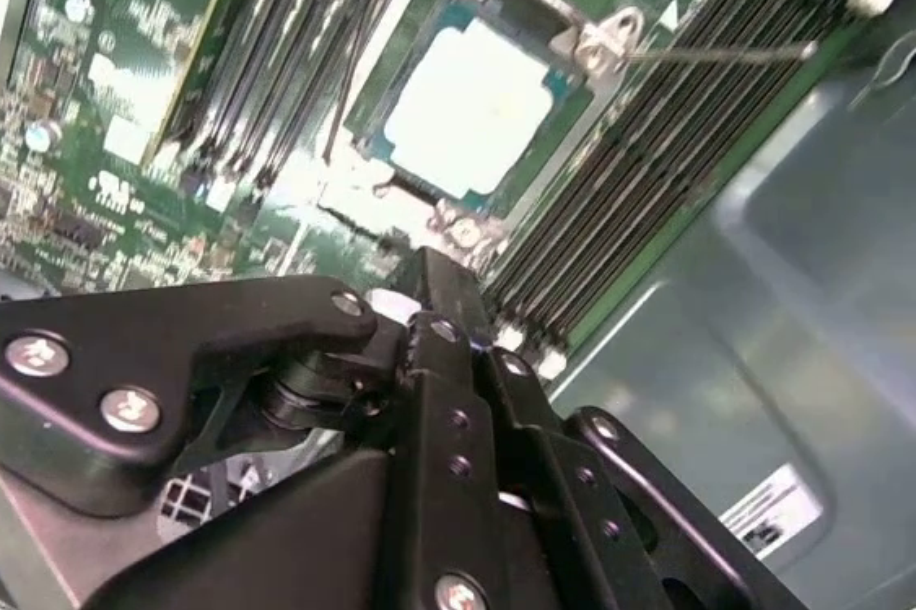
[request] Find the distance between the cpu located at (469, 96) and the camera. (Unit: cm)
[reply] 20.4 centimeters.
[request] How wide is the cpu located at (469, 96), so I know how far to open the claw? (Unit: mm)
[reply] 45 millimeters.
